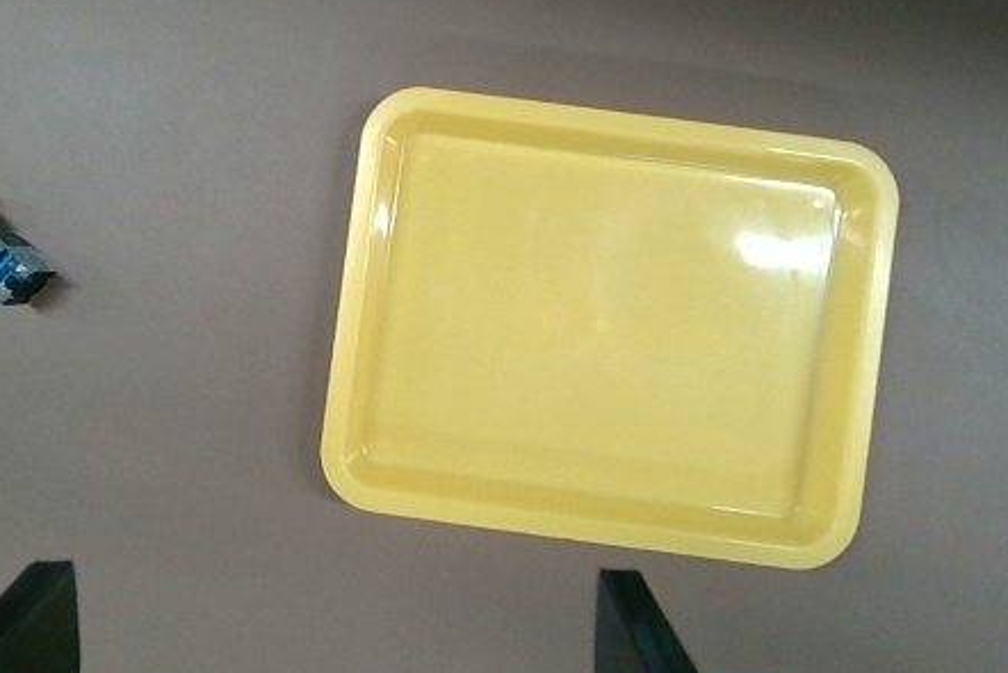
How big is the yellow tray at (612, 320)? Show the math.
Real span ≈ 33.1 cm
Opposite edges: (343, 294), (876, 362)
Apparent span = √((876 - 343)² + (362 - 294)²) = 537 px
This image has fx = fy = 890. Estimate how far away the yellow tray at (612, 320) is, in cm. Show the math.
Depth = focal length × real span / apparent span = 890 × 33.1 / 537 = 54.9 cm
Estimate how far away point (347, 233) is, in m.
0.576
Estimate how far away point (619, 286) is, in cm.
56.8
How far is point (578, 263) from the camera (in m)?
0.569
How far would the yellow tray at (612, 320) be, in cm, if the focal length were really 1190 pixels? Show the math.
Depth = focal length × real span / apparent span = 1190 × 33.1 / 537 = 73.4 cm
